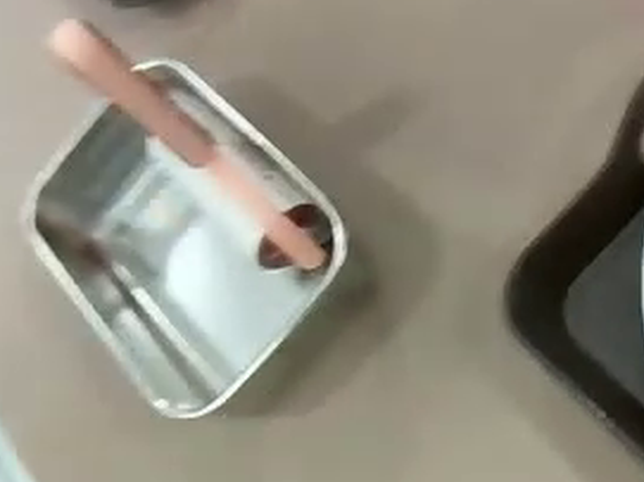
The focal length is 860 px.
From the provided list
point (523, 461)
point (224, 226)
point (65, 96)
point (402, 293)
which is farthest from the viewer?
point (65, 96)

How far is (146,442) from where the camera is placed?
45.7 cm

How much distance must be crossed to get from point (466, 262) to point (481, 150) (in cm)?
5.8

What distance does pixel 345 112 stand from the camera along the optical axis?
18.29 inches

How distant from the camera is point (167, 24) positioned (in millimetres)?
542

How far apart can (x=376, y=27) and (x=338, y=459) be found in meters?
0.236

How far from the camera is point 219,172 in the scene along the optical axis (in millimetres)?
396

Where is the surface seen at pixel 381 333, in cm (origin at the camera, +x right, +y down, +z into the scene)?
(2.9, 4.5, 41.8)

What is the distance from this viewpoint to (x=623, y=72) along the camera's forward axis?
1.332 feet

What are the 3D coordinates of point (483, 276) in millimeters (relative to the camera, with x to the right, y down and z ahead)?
(77, 16, 405)

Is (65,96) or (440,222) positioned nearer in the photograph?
(440,222)

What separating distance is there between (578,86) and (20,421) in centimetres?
37.6

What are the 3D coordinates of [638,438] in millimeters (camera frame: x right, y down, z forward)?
(138, 84, 351)

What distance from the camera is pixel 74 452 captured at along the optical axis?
0.477m

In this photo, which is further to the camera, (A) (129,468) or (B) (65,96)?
(B) (65,96)

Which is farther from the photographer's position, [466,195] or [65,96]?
[65,96]

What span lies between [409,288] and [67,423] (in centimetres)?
22.0

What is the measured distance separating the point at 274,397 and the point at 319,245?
3.24 inches

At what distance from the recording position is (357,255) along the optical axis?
1.429ft

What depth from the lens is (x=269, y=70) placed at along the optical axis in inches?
19.51

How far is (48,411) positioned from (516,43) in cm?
34.0

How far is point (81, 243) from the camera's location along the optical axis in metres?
0.493

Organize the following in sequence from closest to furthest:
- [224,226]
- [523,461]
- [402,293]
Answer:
[523,461], [402,293], [224,226]
